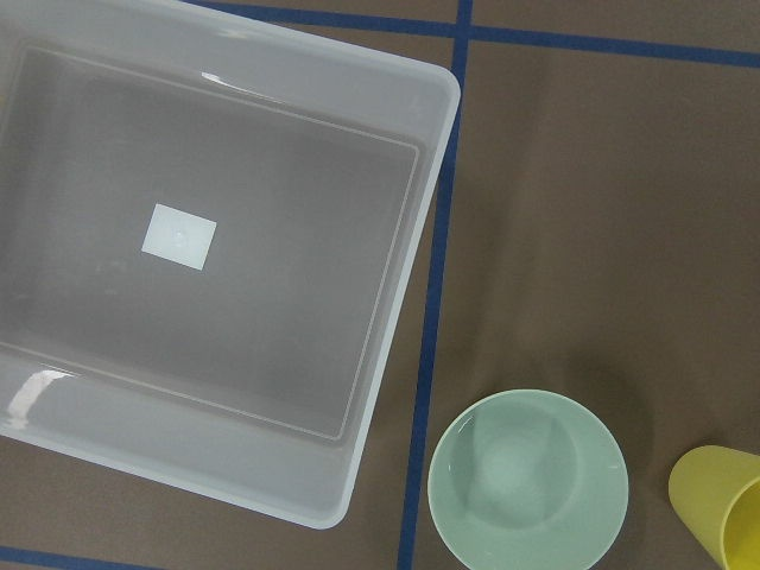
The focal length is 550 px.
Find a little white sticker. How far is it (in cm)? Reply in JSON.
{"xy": [178, 236], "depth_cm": 38.4}
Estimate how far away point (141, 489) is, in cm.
38.4
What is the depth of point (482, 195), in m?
0.38
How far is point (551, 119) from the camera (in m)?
0.37
